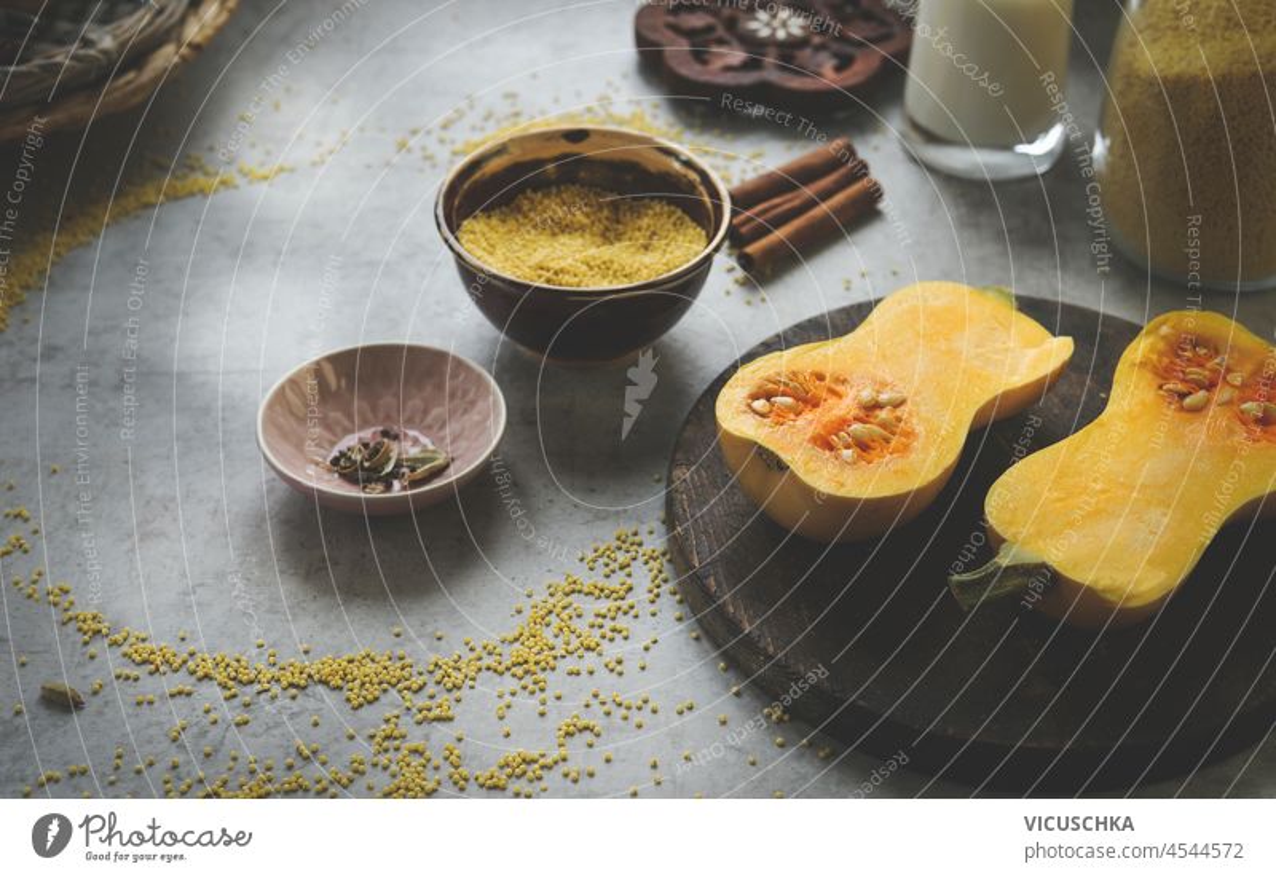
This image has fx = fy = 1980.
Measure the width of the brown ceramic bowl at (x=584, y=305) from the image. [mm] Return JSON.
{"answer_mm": 125}

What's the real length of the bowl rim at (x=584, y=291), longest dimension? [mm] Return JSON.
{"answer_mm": 125}

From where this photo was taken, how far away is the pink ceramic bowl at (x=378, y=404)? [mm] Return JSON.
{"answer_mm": 858}

